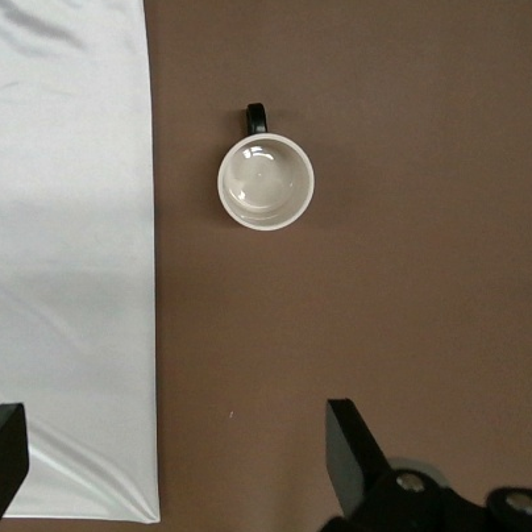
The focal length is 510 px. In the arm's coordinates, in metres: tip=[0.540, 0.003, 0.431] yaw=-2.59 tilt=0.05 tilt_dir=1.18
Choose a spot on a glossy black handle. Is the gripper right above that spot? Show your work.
Glossy black handle: at (256, 115)
Spot straight below the gripper: (213, 219)
Error right in the picture ≈ 0.047 m
Error up in the picture ≈ 0.116 m
Picture right, in the arm's axes = (cos(yaw), sin(yaw)) = (cos(-2.59), sin(-2.59)) = (-0.852, -0.524)
Picture up, in the arm's axes = (-sin(yaw), cos(yaw)) = (0.524, -0.852)
Move = error right × picture right + error up × picture up = 0.047 × (-0.852, -0.524) + 0.116 × (0.524, -0.852) = (0.021, -0.123) m
Target = tip + move = (0.540, 0.003) + (0.021, -0.123) = (0.561, -0.120) m
Distance to move = √(0.021² + (-0.123)²) = 0.125 m
Lined up (within 0.02 m)? 0.125 ≥ 0.02, so no
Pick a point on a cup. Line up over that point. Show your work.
Cup: at (265, 178)
Spot straight below the gripper: (213, 219)
Error right in the picture ≈ 0.060 m
Error up in the picture ≈ 0.048 m
Picture right, in the arm's axes = (cos(yaw), sin(yaw)) = (cos(-2.59), sin(-2.59)) = (-0.852, -0.524)
Picture up, in the arm's axes = (-sin(yaw), cos(yaw)) = (0.524, -0.852)
Move = error right × picture right + error up × picture up = 0.060 × (-0.852, -0.524) + 0.048 × (0.524, -0.852) = (-0.026, -0.072) m
Target = tip + move = (0.540, 0.003) + (-0.026, -0.072) = (0.514, -0.069) m
Distance to move = √((-0.026)² + (-0.072)²) = 0.077 m
Already lined up (within 0.02 m)? 0.077 ≥ 0.02, so no
